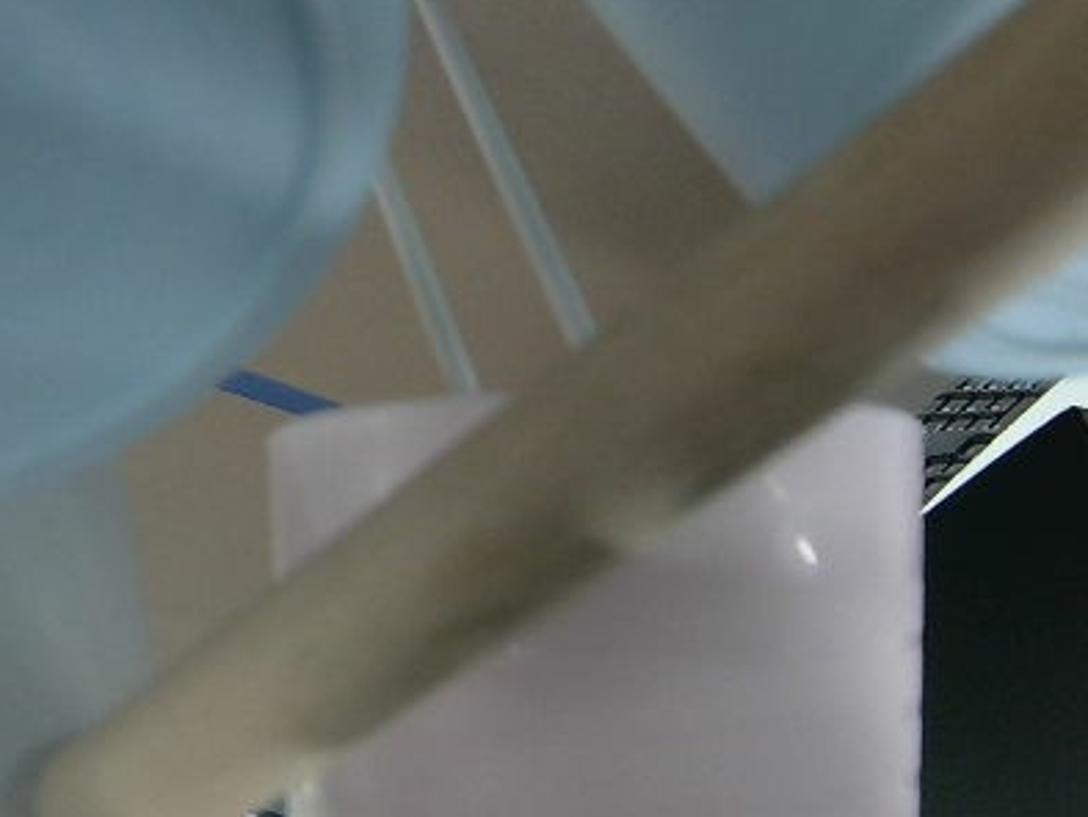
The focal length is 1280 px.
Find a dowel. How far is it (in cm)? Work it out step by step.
Pixel: (705, 448)
Opposite edges: (680, 268), (806, 429)
Size in pixels = sqrt((806 - 680)**2 + (429 - 268)**2) = 204 px
Real size ~ 1.2 cm
Distance = focal length * real size / size in pixels = 1280 * 1.2 / 204 = 7.5 cm
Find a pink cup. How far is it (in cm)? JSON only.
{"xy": [617, 757], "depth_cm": 10.0}
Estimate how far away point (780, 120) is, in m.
0.10
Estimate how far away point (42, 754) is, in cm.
10.5
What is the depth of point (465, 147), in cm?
30.4
